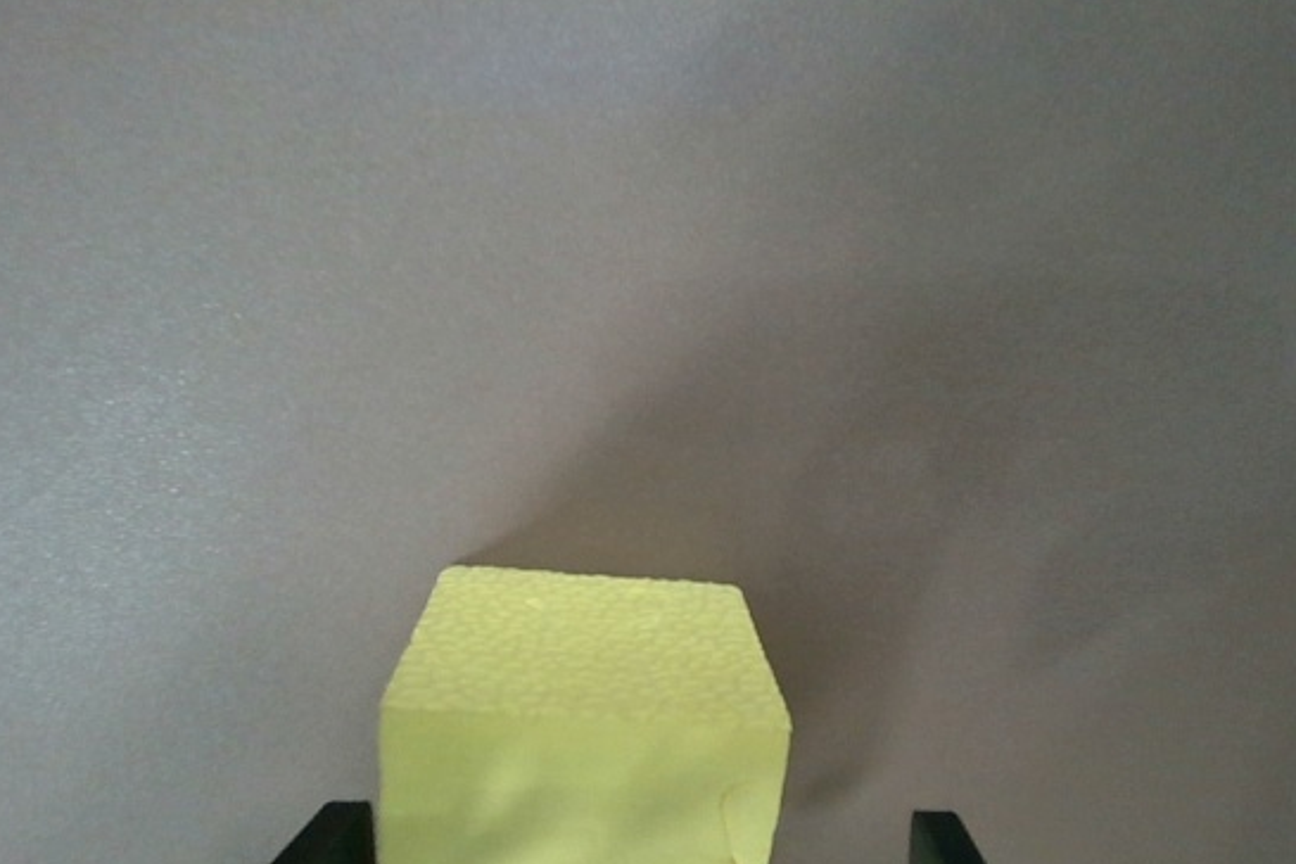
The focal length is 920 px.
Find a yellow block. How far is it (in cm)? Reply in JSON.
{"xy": [585, 729], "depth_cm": 13.0}
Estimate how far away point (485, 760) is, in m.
0.129
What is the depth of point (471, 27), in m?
0.157
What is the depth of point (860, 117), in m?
0.167
